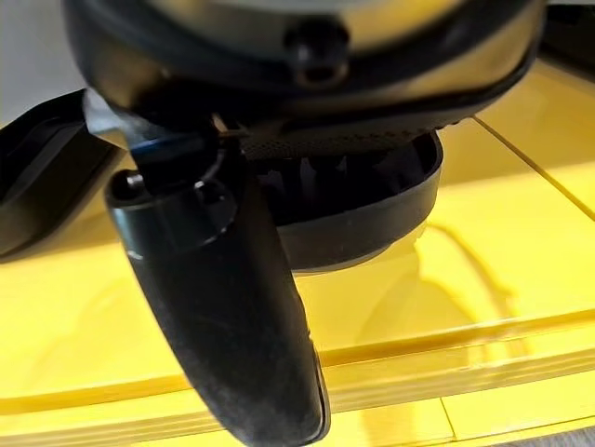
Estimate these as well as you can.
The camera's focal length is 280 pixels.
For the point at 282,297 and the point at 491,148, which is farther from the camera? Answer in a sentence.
The point at 491,148 is farther.
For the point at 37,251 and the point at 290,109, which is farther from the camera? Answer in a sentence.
The point at 37,251 is farther.
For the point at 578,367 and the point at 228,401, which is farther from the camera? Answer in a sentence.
The point at 578,367 is farther.
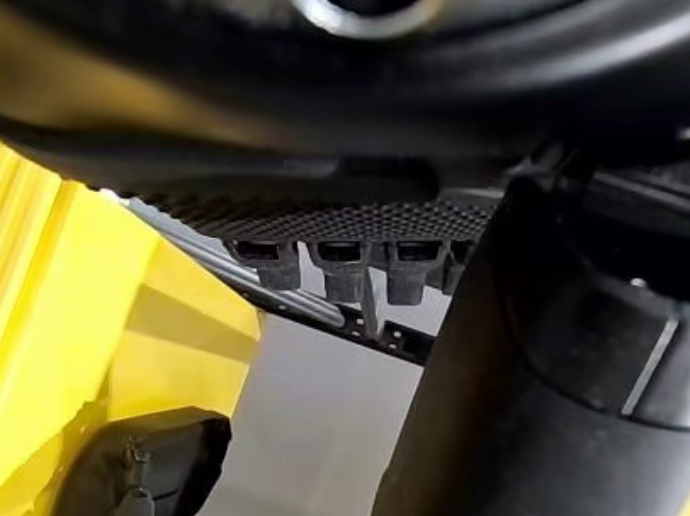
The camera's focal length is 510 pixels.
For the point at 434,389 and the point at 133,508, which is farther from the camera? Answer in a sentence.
The point at 133,508 is farther.
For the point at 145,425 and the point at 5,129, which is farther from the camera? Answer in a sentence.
The point at 145,425 is farther.
